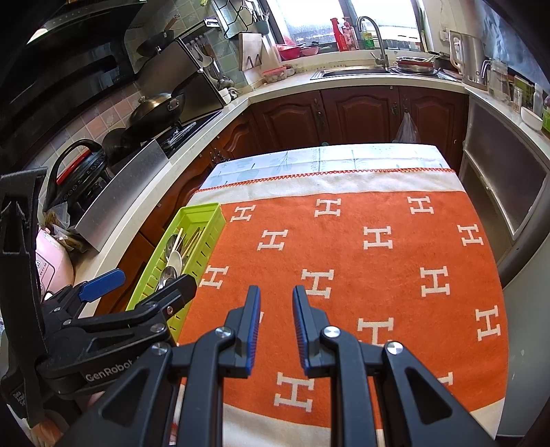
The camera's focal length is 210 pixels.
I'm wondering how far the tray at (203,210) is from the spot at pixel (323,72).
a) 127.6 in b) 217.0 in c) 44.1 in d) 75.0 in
c
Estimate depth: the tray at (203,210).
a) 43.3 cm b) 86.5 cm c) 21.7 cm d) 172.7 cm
a
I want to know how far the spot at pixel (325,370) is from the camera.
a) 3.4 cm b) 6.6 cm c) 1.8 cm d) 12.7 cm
b
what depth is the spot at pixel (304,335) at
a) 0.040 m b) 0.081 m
b
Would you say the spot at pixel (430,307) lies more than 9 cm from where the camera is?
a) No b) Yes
b
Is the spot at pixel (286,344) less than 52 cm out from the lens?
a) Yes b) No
a
